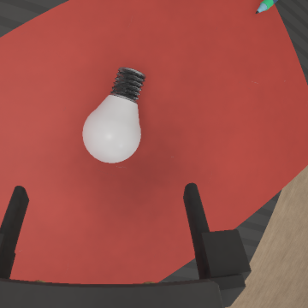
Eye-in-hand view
Prompt: Work out how far left or right the bulb near [116, 120] is from the claw. Use inches.
Response: Right: 0.2in

Prompt: what is distance of the bulb near [116, 120] to the camera
A. 29.9in B. 57.0in C. 8.3in D. 15.7in
Response: C

